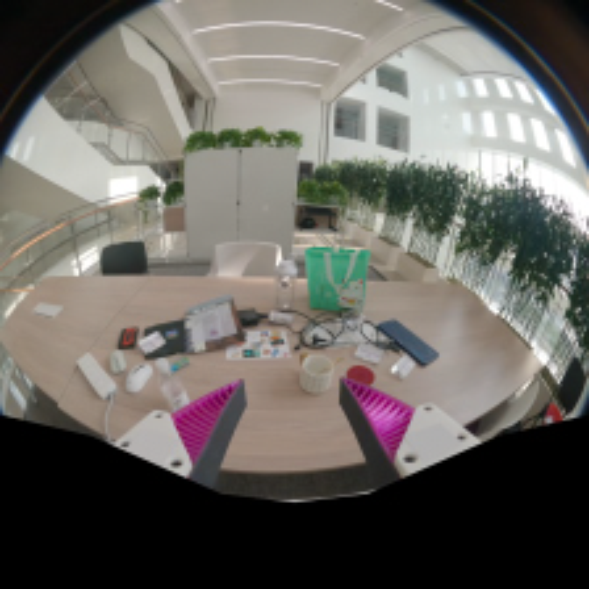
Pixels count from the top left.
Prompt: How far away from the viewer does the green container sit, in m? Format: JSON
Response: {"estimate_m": 0.91}

